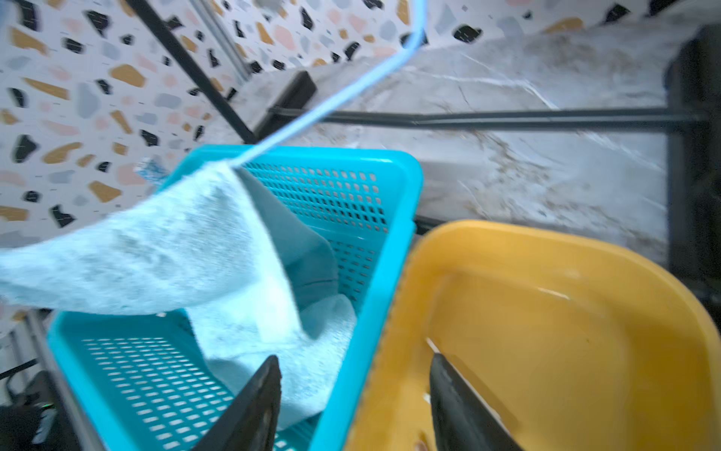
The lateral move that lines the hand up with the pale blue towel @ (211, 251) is 101 millimetres left.
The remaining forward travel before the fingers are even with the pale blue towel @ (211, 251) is 86 millimetres.
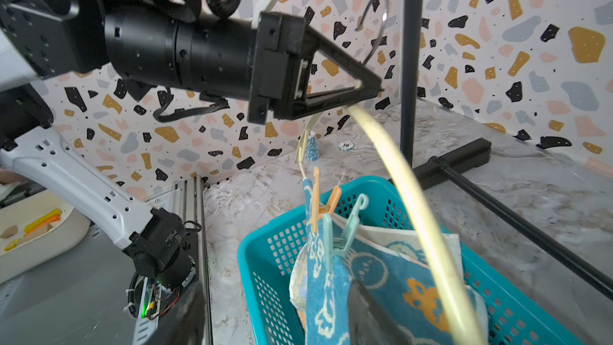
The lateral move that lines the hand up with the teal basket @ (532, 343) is 243 millimetres right.
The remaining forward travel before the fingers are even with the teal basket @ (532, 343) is 70 millimetres.
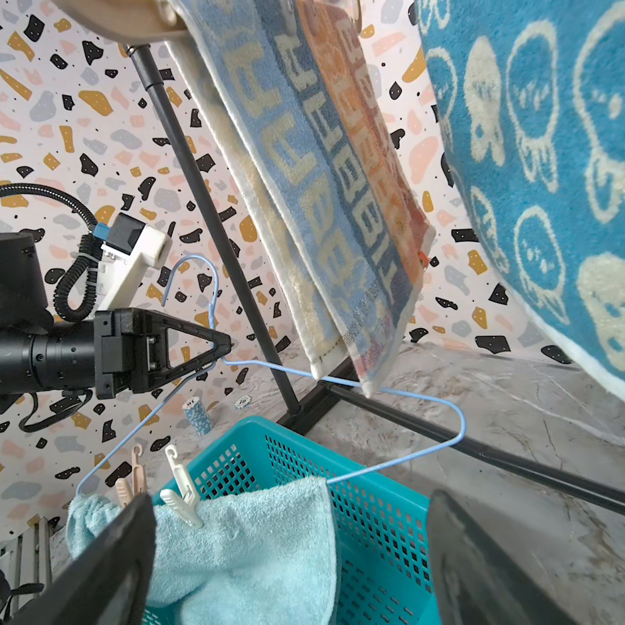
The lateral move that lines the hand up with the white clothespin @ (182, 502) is 102 millimetres left.
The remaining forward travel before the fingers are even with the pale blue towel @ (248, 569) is 131 millimetres.
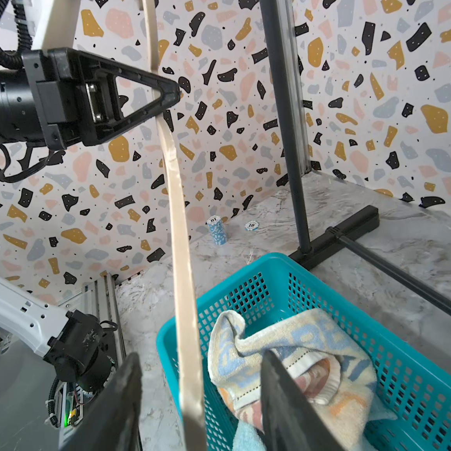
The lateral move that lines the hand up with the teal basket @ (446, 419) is 255 millimetres right.
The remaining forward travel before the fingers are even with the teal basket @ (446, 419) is 95 millimetres.
